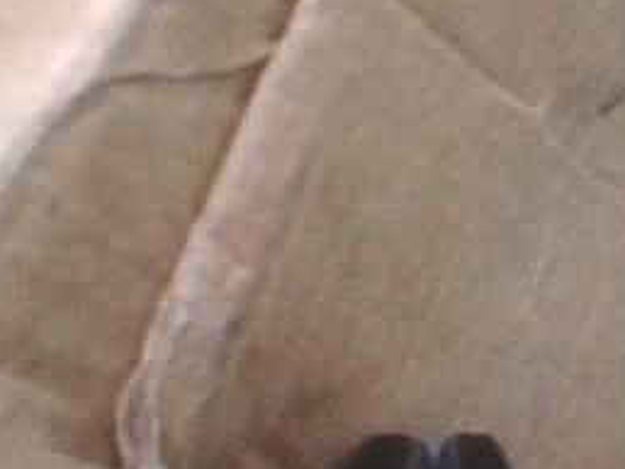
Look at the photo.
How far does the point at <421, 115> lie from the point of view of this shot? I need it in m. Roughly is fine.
The depth is 0.11 m.
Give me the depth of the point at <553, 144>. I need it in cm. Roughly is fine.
The point at <553, 144> sits about 13 cm away.
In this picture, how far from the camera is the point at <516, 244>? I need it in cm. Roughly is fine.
13 cm.
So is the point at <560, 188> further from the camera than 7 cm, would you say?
yep
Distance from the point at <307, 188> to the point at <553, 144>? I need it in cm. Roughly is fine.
The distance is about 4 cm.
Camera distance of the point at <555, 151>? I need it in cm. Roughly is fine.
The point at <555, 151> sits about 13 cm away.
